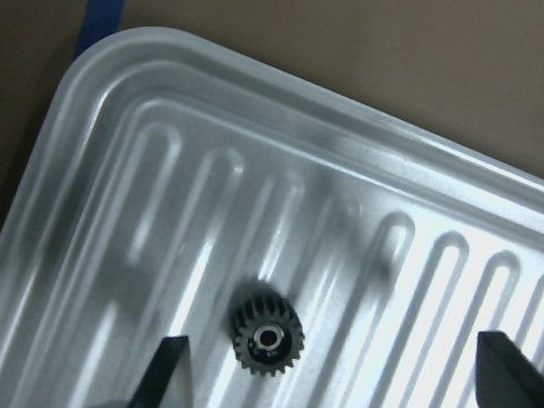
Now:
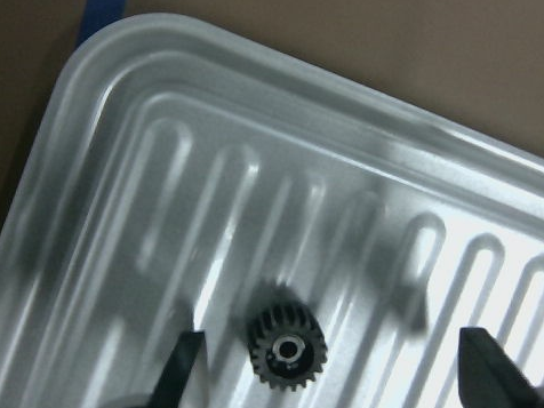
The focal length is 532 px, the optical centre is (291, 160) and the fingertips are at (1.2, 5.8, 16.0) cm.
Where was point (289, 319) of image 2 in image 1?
[269, 310]
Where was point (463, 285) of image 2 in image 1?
[431, 279]
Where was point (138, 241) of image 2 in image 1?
[130, 236]
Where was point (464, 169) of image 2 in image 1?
[433, 172]
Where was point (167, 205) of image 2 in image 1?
[157, 203]
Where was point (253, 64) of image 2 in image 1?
[239, 74]
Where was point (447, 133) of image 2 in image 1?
[417, 139]
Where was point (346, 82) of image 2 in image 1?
[325, 92]
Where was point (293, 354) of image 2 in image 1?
[272, 343]
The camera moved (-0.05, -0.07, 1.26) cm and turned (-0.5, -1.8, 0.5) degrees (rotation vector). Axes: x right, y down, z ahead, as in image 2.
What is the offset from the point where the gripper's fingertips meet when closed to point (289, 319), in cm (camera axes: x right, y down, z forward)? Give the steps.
Match in image 1: (269, 310)
Lens distortion: small
Without the rotation = (269, 310) rotated by (0.5, 1.8, -0.5) degrees = (287, 305)
Parallax in y = 305 - 319 = -14 px
Pixels from centre = 305 - 160 = 145 px
Depth = (focal length * move down - pixels from centre * move ahead) / parallax = (532 * (-0.07) - 145 * 1.26) / (-14) = (-37.24 - 182.7) / (-14) = -219.94 / (-14) = 15.7 cm
Right of the camera = (x - centre x) * depth / focal length = (289 - 291) * 15.7 / 532 = -0.1 cm
Down from the camera = (y - centre y) * depth / focal length = (319 - 160) * 15.7 / 532 = 4.7 cm
From the fingertips = (right, down, depth) - fingertips = (-0.1, 4.7, 15.7) - (1.2, 5.8, 16.0) = (-1.3, -1.1, -0.3) cm
Is that point where the fingertips would close? maybe
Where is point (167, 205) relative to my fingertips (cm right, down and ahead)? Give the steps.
Match in image 1: (157, 203)
Lens distortion: small
Without the rotation = (157, 203) rotated by (0.5, 1.8, -0.5) degrees = (175, 199)
Parallax in x = 175 - 167 = 8 px, too small to triangulate
Depth ~ 15.0 cm
Right of the camera = (x - centre x) * depth / focal length = (167 - 291) * 15.0 / 532 = -3.5 cm
Down from the camera = (y - centre y) * depth / focal length = (205 - 160) * 15.0 / 532 = 1.3 cm
From the fingertips = (right, down, depth) - fingertips = (-3.5, 1.3, 15.0) - (1.2, 5.8, 16.0) = (-4.7, -4.5, -1.0) cm
Is that point where the fingertips would close? no
